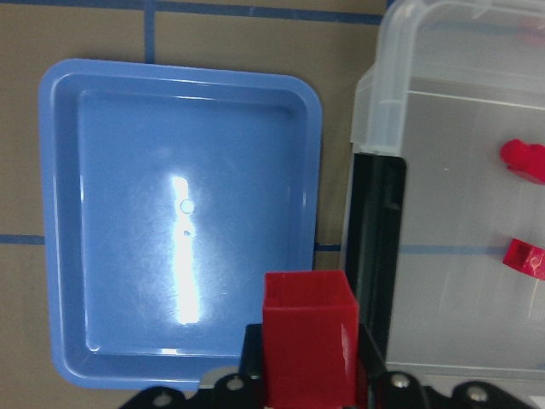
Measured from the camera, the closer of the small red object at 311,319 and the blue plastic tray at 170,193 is the small red object.
